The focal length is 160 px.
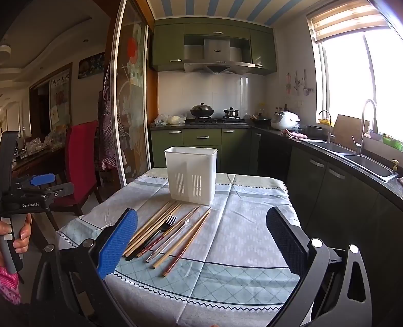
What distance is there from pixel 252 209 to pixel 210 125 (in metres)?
1.545

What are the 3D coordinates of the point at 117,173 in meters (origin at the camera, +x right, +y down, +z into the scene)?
(-0.845, 0.101, 1.426)

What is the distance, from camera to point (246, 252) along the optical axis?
0.924 feet

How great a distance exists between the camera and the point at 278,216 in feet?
0.304

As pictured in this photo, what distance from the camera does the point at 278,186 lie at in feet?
1.798

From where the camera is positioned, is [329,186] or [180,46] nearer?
[329,186]

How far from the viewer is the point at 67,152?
0.744 m

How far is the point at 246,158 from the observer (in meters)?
2.031

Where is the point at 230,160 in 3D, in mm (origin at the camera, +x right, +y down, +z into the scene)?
(385, -42, 2028)

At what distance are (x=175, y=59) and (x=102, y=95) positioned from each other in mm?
1093

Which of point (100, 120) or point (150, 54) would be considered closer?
point (100, 120)

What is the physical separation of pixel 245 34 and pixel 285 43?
0.581 m

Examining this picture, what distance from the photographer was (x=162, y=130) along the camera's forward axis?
6.012 ft

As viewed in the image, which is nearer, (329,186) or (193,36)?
(329,186)

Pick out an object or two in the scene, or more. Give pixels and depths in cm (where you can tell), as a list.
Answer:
- red chair (81, 161): 93.1 cm
- white slotted utensil holder (190, 174): 43.2 cm
- clear spoon (175, 235)
- black plastic fork (160, 231): 34.7 cm
- sink (367, 164)

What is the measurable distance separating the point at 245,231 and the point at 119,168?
980mm

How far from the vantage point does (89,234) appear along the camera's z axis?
0.298 m

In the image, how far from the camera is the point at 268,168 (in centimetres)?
150.4
